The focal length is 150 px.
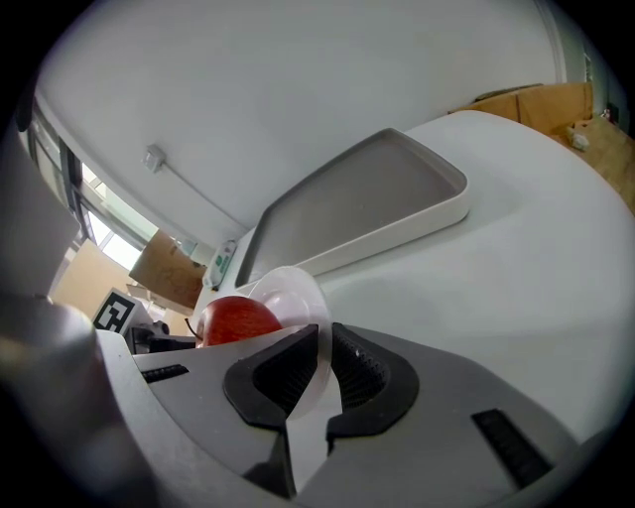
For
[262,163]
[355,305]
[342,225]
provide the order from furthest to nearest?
[262,163], [342,225], [355,305]

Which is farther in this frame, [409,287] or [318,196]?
[318,196]

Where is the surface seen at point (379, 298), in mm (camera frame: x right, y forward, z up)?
(53, 136, -42)

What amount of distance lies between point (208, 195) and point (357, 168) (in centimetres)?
59.5

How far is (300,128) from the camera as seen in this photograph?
0.36 m

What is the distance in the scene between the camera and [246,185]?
49.1cm

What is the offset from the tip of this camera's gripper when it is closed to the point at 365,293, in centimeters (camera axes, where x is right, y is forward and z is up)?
(4.9, 4.1, 1.4)

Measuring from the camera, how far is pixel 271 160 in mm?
431

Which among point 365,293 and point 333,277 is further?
point 333,277

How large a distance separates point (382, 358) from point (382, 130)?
14.71 inches

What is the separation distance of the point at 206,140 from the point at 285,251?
485 millimetres

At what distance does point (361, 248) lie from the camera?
0.15 m

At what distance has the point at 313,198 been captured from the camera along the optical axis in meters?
0.29

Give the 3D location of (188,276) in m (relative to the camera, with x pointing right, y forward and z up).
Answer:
(-0.815, 0.715, -0.130)

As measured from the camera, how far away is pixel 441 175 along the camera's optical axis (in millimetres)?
133

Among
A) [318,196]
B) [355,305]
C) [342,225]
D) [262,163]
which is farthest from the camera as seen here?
[262,163]

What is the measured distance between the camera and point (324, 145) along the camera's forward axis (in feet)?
1.33

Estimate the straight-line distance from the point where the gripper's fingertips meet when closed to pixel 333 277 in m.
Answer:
0.08

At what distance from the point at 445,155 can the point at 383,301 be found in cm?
23.1

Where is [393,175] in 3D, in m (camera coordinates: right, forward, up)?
(0.099, 0.189, 0.114)

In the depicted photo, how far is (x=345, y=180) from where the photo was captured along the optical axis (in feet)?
0.84

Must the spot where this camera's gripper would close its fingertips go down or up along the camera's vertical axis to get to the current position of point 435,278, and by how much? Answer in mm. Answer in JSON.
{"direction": "up", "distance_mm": 32}

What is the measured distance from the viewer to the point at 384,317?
0.12 m

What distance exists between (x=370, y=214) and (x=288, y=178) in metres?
0.42

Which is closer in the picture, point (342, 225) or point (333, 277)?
point (333, 277)

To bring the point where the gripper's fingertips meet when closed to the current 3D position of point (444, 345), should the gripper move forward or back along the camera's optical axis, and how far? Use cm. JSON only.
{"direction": "back", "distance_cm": 2.4}

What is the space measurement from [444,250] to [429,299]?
1.92 inches
